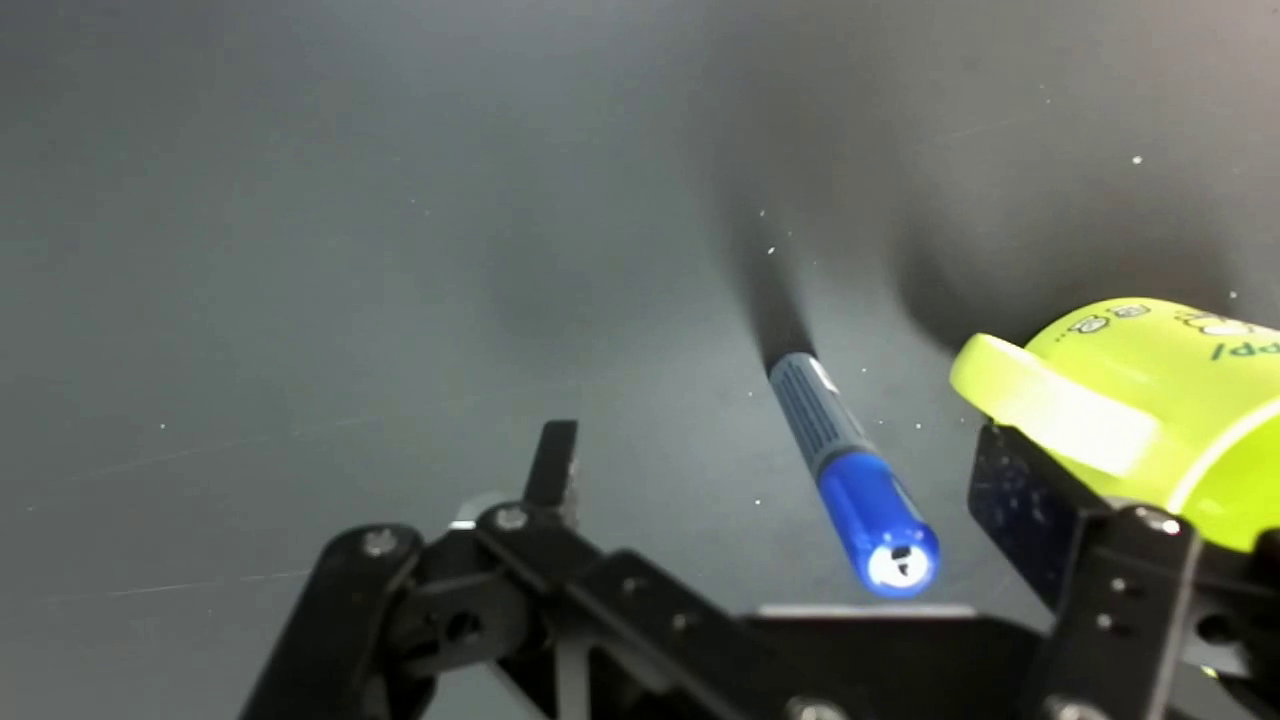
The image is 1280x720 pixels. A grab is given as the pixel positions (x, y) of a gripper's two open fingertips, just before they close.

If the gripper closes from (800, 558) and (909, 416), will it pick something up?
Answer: Yes

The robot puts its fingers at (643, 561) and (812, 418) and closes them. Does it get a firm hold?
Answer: No

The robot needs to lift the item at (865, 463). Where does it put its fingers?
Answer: [[841, 380], [864, 589]]

